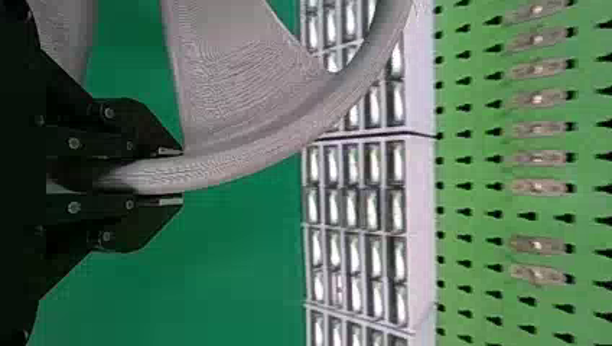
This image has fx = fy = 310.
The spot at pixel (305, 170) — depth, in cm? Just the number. 62.3
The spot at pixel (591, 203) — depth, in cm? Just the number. 48.3
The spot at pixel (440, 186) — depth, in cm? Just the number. 62.3
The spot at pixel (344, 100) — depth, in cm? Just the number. 14.1
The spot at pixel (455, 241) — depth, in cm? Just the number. 60.6
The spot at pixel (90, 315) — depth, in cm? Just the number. 36.7
